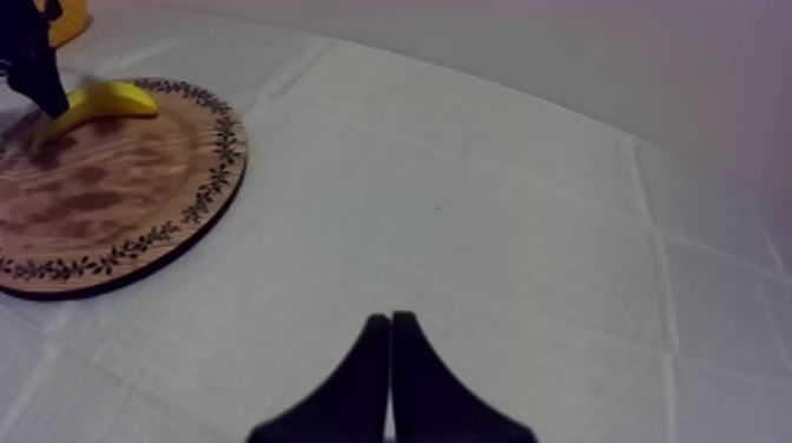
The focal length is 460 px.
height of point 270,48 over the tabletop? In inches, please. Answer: 0.0 in
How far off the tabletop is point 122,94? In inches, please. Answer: 1.0 in
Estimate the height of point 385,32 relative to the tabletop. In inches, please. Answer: 0.9 in
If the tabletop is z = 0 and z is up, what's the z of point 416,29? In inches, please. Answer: 1.5 in
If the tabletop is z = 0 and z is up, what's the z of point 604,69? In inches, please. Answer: 2.9 in
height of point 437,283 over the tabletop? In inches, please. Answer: 0.0 in
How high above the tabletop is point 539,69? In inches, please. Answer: 1.5 in
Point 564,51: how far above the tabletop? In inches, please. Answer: 3.0 in
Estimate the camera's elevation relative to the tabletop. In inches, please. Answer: 10.4 in
